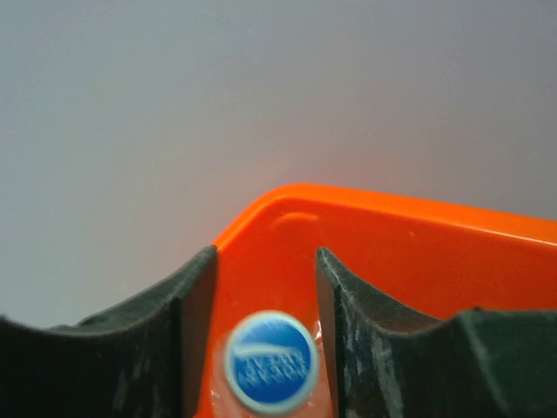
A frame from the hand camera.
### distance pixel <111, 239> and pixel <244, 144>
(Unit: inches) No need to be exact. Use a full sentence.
Measured in 3D, the distance from pixel <111, 239> to pixel <244, 144> is 7 inches.

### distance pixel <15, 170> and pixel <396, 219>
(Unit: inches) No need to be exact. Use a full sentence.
Measured in 3D, the distance from pixel <15, 170> to pixel <396, 219> is 12 inches.

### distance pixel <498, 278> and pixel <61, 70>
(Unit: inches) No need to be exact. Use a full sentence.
Measured in 3D, the distance from pixel <498, 278> to pixel <61, 70> is 13 inches.

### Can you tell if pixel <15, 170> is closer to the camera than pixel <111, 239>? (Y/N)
Y.

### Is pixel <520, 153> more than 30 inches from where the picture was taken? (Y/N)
N.

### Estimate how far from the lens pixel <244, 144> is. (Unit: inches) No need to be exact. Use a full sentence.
Pixel <244, 144> lies at roughly 12 inches from the camera.

